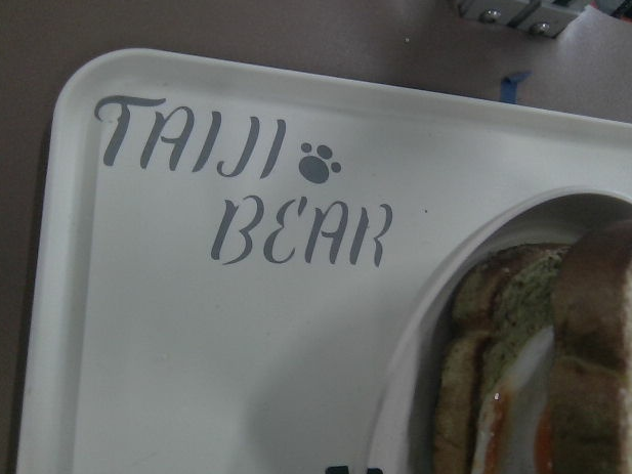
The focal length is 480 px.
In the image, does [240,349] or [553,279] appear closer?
[553,279]

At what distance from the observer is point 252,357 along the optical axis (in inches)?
7.73

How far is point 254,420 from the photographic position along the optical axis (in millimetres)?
192

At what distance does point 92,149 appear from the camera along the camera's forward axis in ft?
0.63

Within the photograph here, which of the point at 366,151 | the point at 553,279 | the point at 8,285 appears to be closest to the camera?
the point at 553,279

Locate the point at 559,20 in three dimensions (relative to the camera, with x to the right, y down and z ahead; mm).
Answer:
(137, -122, 267)

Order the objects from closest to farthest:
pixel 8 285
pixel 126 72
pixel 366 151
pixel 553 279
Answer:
pixel 553 279 < pixel 8 285 < pixel 126 72 < pixel 366 151

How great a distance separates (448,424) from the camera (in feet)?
0.55

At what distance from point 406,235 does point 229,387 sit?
0.10 m

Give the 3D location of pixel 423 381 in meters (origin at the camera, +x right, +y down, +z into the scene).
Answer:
(0.039, 0.053, 0.173)

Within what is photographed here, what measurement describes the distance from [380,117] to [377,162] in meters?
0.02

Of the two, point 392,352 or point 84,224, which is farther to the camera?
point 392,352

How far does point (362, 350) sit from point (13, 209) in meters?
0.15

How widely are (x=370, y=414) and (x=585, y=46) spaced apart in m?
0.25

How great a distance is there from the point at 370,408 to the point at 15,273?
5.94 inches

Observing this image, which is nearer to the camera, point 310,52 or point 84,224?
point 84,224

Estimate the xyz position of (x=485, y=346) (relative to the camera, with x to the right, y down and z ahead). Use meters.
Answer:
(0.058, 0.038, 0.164)

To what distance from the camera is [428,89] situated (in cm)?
24.6

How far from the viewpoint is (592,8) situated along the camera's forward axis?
293mm

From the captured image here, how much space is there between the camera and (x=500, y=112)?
249mm

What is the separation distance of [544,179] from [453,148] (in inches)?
2.22

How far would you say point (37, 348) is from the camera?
0.17 m

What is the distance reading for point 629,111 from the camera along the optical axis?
0.28 metres
